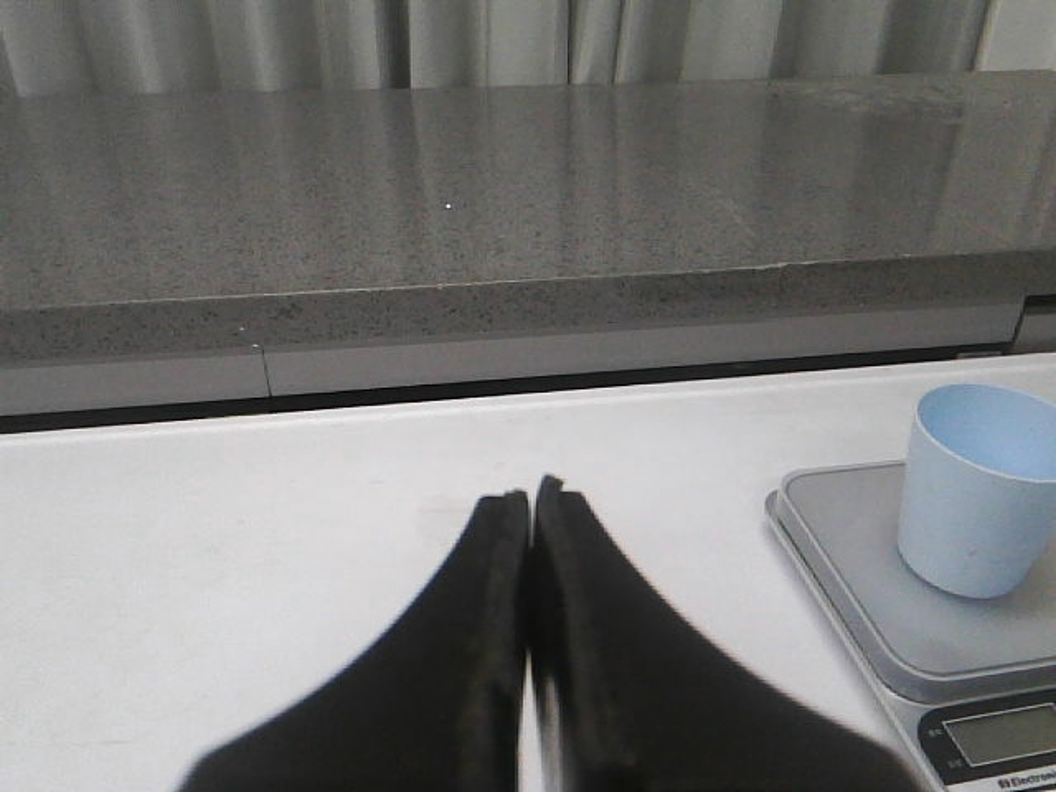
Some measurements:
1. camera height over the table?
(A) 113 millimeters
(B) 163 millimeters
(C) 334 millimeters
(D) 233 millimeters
C
